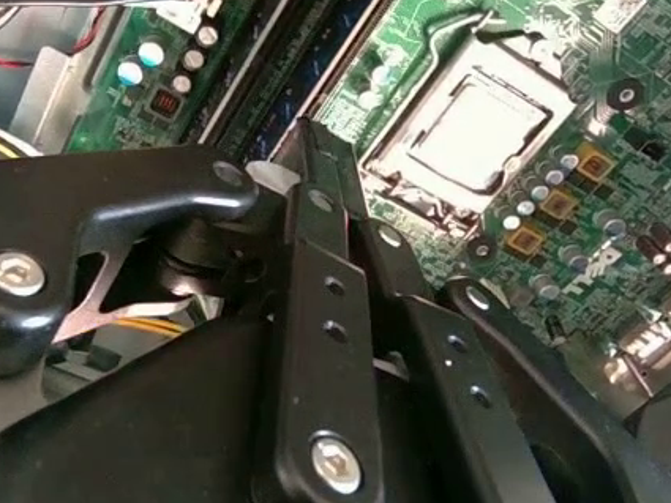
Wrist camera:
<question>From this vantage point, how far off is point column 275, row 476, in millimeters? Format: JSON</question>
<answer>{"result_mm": 64}</answer>
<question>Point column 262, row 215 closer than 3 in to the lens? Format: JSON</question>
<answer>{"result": false}</answer>
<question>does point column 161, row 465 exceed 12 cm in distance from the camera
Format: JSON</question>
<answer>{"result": false}</answer>
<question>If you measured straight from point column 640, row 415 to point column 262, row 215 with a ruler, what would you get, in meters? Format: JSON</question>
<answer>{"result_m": 0.176}</answer>
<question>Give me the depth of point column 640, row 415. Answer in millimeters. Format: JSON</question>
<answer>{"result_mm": 233}</answer>
